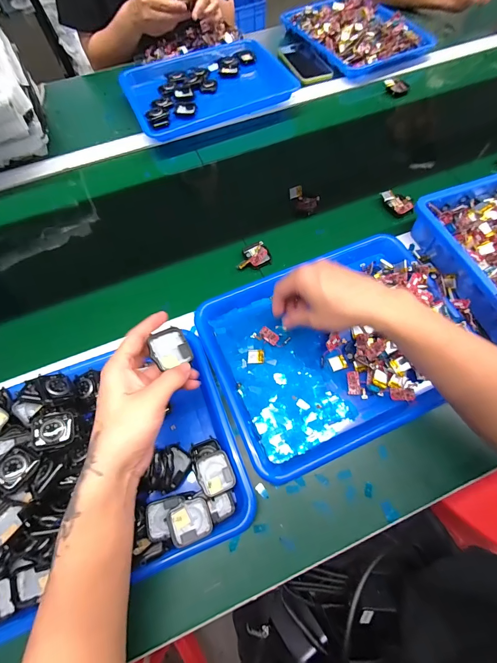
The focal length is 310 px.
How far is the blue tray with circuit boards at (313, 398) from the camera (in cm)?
42.8
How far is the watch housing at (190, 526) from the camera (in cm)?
32.7
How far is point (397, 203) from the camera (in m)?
0.54
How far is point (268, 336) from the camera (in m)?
0.43
